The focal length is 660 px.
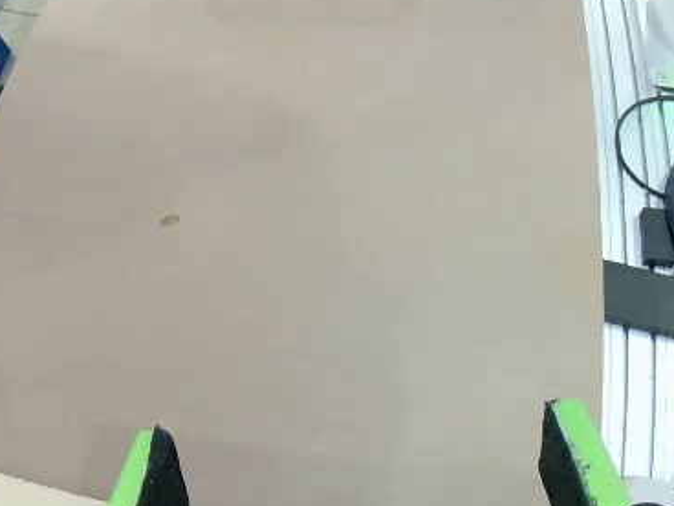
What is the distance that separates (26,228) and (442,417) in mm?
401

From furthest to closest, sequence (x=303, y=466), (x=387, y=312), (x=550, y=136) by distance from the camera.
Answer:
(x=550, y=136), (x=387, y=312), (x=303, y=466)

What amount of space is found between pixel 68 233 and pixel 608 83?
62.7cm

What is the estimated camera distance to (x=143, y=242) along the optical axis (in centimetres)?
54.6

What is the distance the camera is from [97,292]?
53.1 centimetres

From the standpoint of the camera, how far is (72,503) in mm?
356

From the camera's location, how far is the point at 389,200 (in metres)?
0.54

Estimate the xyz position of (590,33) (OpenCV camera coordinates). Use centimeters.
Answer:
(32.5, -27.8, 77.4)

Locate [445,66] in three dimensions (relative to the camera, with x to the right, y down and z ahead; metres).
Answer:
(0.101, -0.171, 0.590)

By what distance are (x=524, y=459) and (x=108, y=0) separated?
62.4cm

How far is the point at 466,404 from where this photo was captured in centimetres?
46.5

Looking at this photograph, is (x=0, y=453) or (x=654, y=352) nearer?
(x=0, y=453)

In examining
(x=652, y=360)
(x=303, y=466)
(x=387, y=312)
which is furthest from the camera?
(x=652, y=360)

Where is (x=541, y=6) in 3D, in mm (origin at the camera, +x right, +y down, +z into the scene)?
(205, -245, 611)

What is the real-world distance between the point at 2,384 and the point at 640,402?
584 mm

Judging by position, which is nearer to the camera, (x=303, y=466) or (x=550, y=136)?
(x=303, y=466)

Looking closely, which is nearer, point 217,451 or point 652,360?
point 217,451

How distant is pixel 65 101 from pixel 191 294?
265mm

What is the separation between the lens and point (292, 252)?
52.9 centimetres

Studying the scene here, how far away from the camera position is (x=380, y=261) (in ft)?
1.70

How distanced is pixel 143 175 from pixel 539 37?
393 millimetres

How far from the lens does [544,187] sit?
53.0cm

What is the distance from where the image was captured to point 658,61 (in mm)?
733
